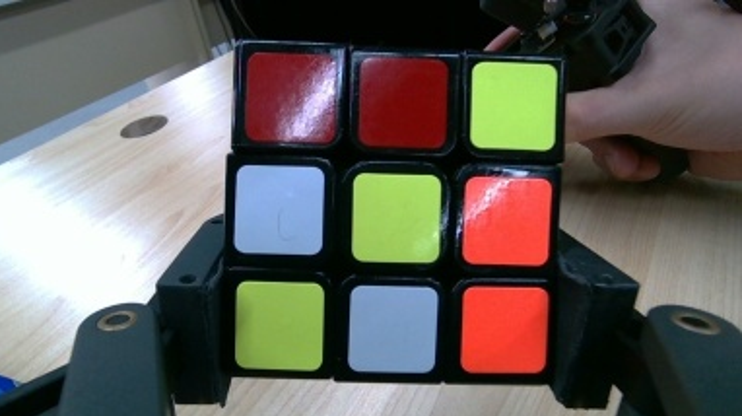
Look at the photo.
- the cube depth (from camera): 7.9cm.
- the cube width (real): 6.2cm.
